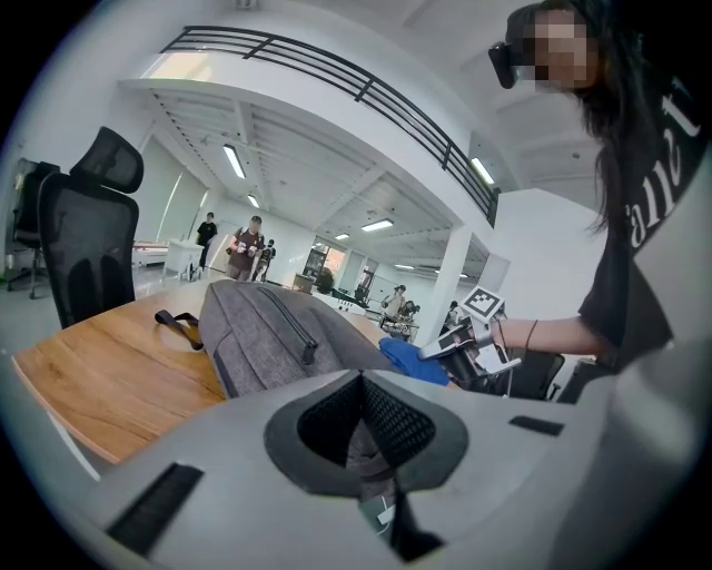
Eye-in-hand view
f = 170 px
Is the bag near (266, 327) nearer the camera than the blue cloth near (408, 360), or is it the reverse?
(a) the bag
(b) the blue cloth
a
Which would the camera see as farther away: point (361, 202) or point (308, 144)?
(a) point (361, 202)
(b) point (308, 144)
a
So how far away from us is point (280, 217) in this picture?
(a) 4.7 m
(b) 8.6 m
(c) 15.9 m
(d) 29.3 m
a
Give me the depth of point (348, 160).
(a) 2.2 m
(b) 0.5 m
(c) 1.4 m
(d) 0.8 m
a
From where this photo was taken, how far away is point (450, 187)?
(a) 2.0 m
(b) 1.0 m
a
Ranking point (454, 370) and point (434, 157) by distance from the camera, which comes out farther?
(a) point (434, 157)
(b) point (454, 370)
a
